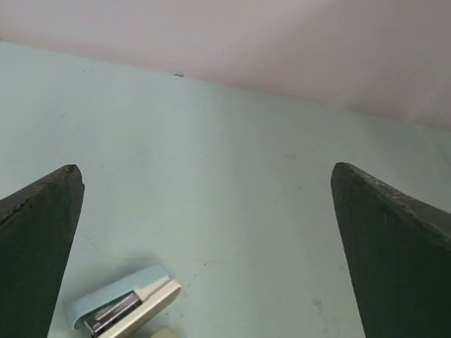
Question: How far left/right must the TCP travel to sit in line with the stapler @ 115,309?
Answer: About 8.7 cm to the left, I think.

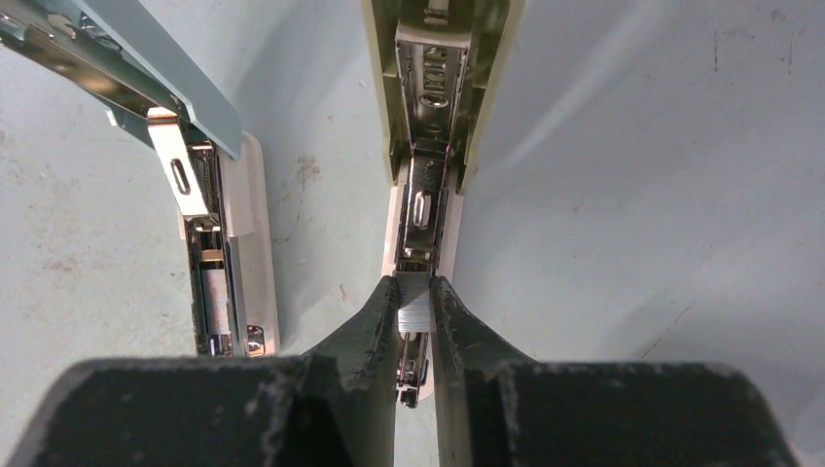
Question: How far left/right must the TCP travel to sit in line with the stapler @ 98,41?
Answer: About 7.8 cm to the left, I think.

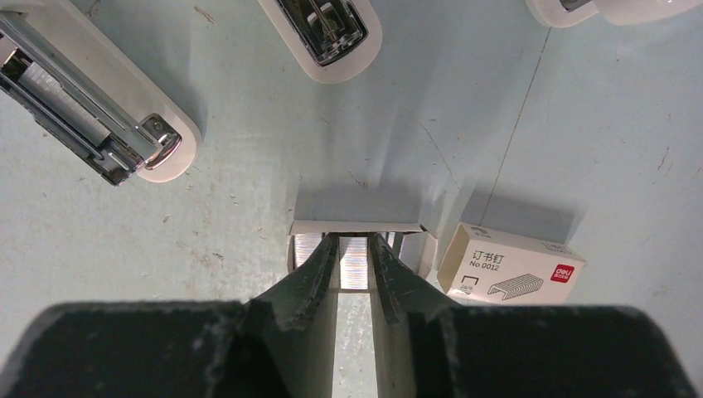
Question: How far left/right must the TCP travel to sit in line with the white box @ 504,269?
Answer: About 6.4 cm to the right, I think.

